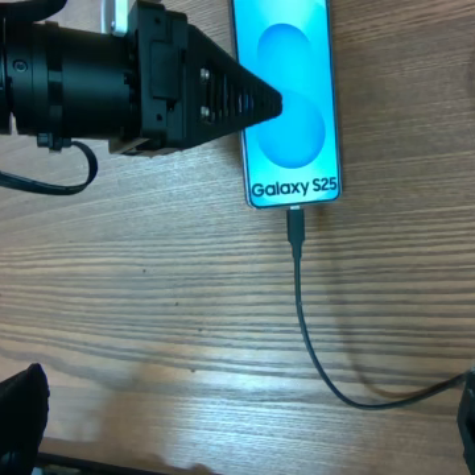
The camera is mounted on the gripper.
Operator: Relative to my fingertips, how far to the side is the phone? In cm, please. Reply in plain English.
Robot: 1.8 cm to the right to line up with the phone.
Operator: How far ahead of the fingertips, along the approach axis, is the phone? In cm, please. Tell me briefly.
Robot: Still 25.0 cm.
